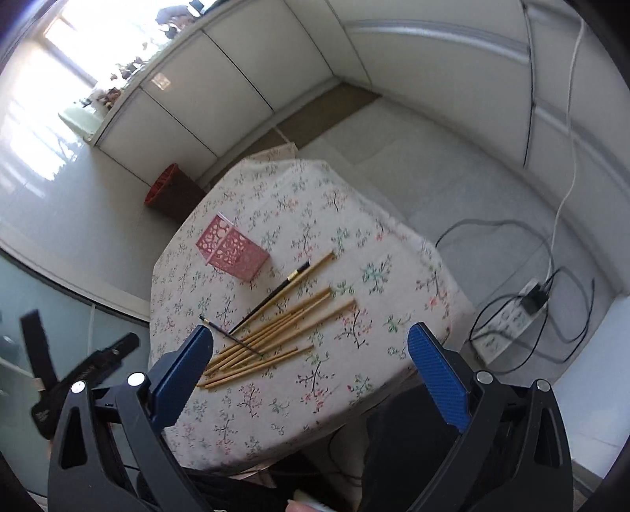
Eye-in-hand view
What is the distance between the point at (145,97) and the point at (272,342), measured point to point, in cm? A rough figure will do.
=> 127 centimeters
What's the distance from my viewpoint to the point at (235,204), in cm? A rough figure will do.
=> 57 centimeters
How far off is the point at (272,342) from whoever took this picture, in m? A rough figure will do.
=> 0.36 meters
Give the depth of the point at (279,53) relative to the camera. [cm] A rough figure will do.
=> 89 centimeters
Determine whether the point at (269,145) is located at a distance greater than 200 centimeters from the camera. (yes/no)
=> no
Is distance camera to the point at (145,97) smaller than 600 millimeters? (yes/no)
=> no
